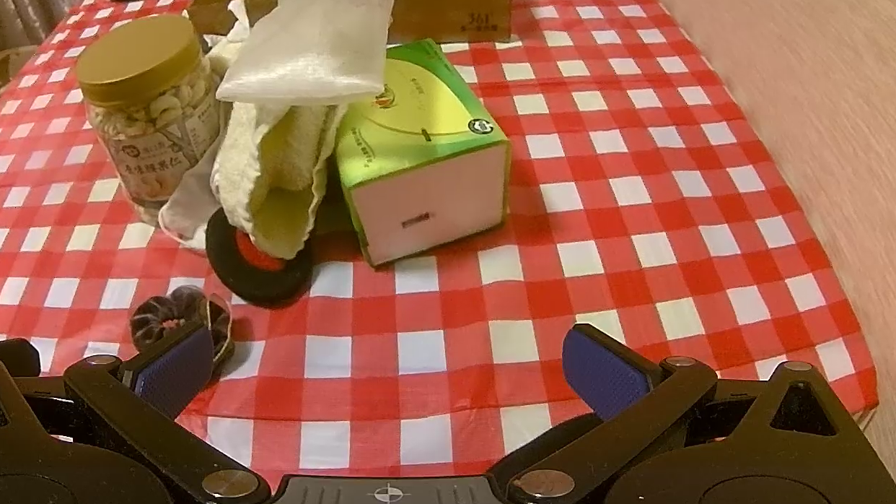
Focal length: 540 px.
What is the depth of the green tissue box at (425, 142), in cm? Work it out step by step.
Real size ≈ 9.5 cm
Edge pixels: (338, 173), (493, 120)
Apparent size = √((493 - 338)² + (173 - 120)²) = 164 px
Depth = focal length × real size / apparent size = 540 × 9.5 / 164 = 31.3 cm
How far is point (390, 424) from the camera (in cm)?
27.3
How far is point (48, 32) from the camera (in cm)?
177.3
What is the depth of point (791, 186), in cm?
35.7
